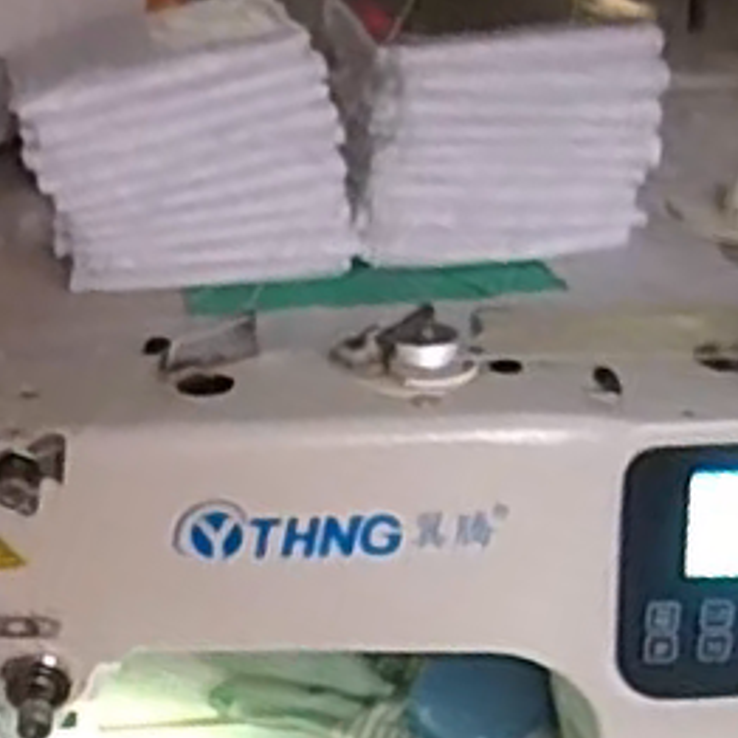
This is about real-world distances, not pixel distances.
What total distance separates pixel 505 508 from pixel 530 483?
0.013m

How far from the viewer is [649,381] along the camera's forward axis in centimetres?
61.1

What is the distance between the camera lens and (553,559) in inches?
23.54

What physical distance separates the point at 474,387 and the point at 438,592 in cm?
7.9

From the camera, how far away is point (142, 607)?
600 mm

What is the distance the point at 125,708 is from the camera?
79.0 centimetres

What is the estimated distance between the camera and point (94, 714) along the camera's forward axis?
0.789 m

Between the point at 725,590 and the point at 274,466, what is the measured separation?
177mm

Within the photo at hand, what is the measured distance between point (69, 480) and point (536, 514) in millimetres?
171

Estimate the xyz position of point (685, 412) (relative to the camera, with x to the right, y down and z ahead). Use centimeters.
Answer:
(11.7, 1.6, 59.4)

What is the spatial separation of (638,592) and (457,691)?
0.575ft

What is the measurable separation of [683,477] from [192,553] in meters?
0.182

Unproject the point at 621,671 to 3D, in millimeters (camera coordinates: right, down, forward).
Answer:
(98, 117, 611)

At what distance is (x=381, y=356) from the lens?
0.617 m

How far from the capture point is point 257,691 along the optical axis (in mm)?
790

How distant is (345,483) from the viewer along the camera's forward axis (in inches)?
22.99

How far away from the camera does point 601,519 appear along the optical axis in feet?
1.943

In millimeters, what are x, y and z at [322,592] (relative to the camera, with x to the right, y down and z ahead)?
(-18, 85, 601)
